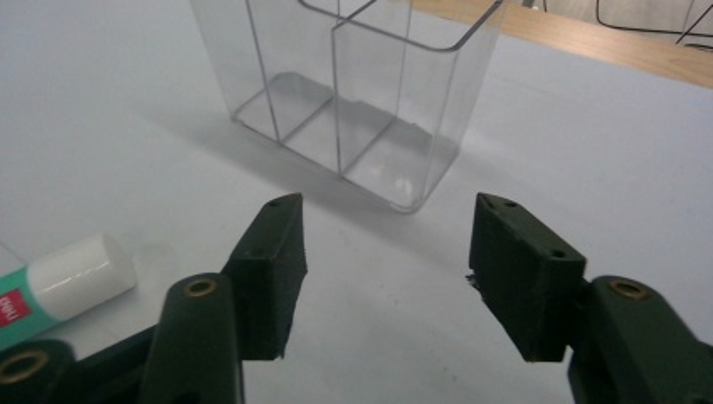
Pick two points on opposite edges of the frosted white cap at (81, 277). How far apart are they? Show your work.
Actual size ≈ 2.4 cm
Edges: (67, 248), (95, 304)
Size in pixels = √((95 − 67)² + (304 − 248)²) = 63 px
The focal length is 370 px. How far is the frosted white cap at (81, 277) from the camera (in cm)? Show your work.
Depth = focal length × actual size / size in pixels = 370 × 2.4 / 63 = 14.1 cm
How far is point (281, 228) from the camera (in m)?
0.082
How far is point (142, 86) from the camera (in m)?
0.238
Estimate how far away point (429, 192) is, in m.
0.181
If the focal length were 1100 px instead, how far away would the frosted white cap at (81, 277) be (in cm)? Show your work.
Depth = focal length × actual size / size in pixels = 1100 × 2.4 / 63 = 41.9 cm
